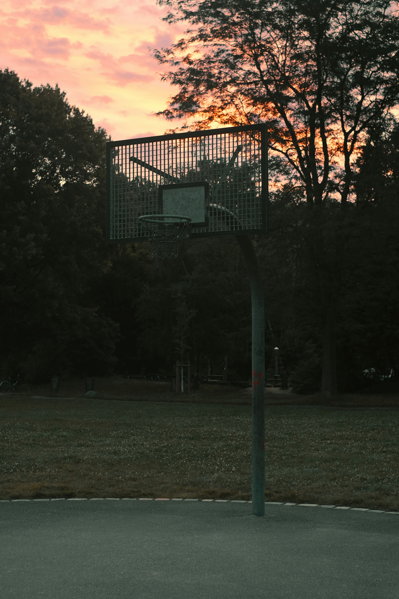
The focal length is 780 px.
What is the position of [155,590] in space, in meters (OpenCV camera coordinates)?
(-0.30, 2.02, 5.42)

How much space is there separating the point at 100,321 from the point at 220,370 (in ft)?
32.6

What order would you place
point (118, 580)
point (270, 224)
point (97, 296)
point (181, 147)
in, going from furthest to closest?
1. point (97, 296)
2. point (270, 224)
3. point (181, 147)
4. point (118, 580)

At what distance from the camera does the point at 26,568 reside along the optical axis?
5998 millimetres

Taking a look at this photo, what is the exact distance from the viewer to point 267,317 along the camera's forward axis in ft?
107

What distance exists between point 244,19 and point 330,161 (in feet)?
21.4

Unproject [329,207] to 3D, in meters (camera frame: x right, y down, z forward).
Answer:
(4.91, -3.49, 29.57)

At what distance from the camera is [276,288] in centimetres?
2987

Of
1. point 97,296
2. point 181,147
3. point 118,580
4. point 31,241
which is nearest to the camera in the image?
point 118,580

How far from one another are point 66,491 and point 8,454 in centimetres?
415

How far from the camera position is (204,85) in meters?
30.4

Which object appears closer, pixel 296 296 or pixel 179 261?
pixel 296 296

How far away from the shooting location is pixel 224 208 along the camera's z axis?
8656mm

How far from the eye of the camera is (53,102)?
43289 mm

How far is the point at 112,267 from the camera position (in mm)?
51079

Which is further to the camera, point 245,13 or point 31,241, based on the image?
point 31,241

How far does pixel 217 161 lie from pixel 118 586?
4.92 meters

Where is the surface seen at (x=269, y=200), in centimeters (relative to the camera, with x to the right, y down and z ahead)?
(253, -356, 2826)

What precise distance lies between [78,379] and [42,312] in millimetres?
5112

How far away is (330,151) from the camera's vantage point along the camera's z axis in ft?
104

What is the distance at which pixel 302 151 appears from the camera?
31464 millimetres

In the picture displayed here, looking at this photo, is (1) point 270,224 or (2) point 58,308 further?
(2) point 58,308

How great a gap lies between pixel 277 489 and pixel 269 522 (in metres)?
2.11
